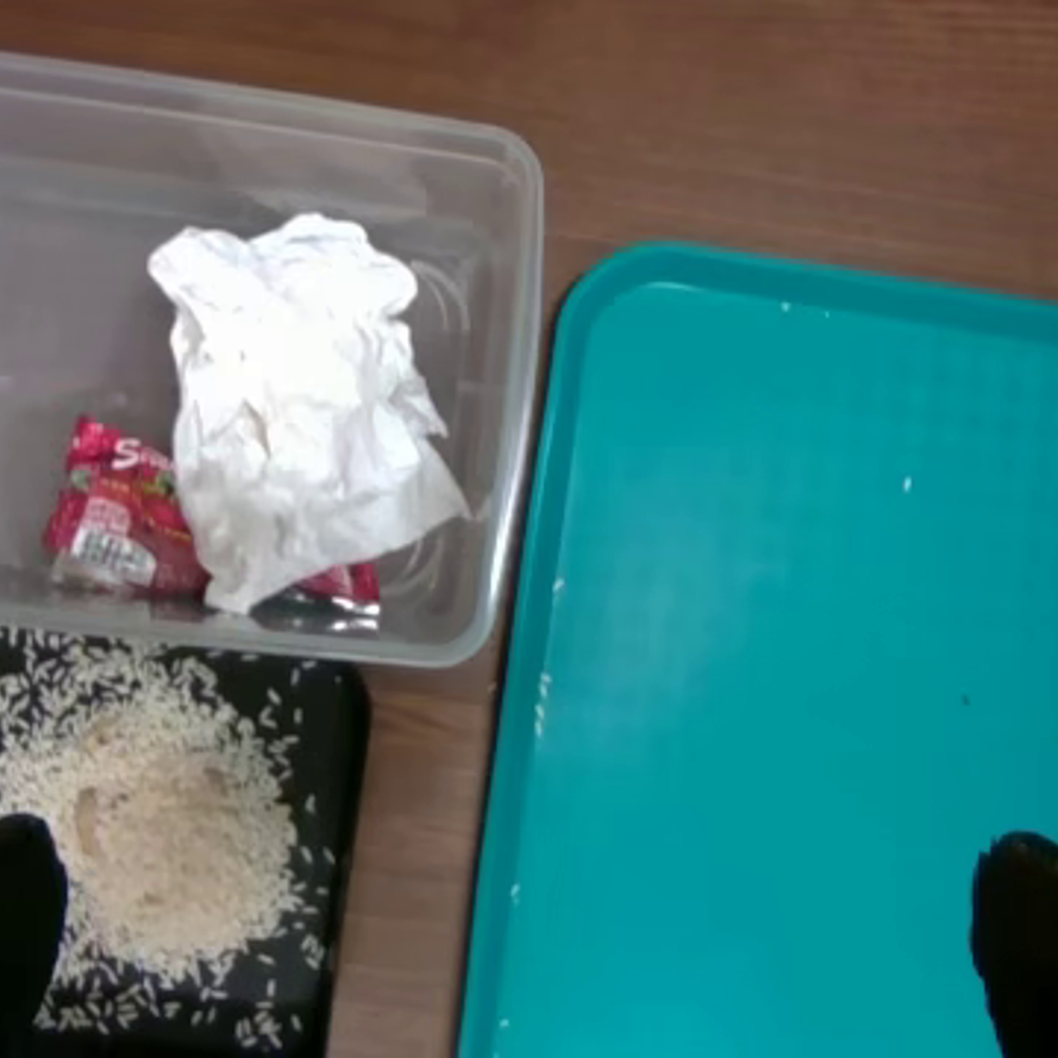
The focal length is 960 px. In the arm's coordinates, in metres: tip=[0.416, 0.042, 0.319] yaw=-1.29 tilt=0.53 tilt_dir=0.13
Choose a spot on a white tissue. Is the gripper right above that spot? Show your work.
White tissue: at (315, 486)
Spot straight below the gripper: (455, 659)
Offset right in the image ~ -0.056 m
Offset up in the image ~ 0.070 m
Image right, in the arm's axes = (cos(yaw), sin(yaw)) = (cos(-1.29), sin(-1.29)) = (0.277, -0.961)
Image up, in the arm's axes = (-sin(yaw), cos(yaw)) = (0.961, 0.277)
Move = offset right * image right + offset up * image up = -0.056 * (0.277, -0.961) + 0.070 * (0.961, 0.277) = (0.052, 0.073) m
Target = tip + move = (0.416, 0.042) + (0.052, 0.073) = (0.468, 0.115) m
Length of the move = sqrt(0.052**2 + 0.073**2) = 0.090 m
Lined up (within 0.02 m)? 0.090 >= 0.02, so no
